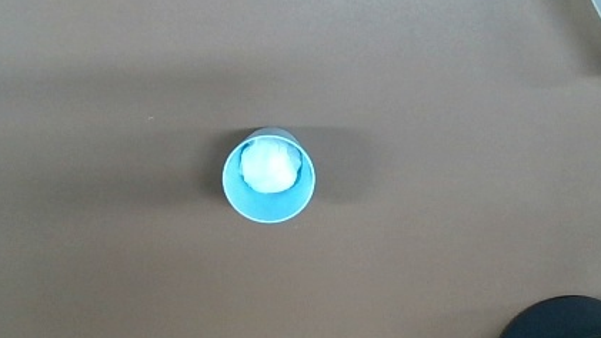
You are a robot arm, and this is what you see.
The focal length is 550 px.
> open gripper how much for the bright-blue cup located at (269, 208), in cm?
8.2 cm
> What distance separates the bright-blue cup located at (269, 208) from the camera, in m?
0.504 m
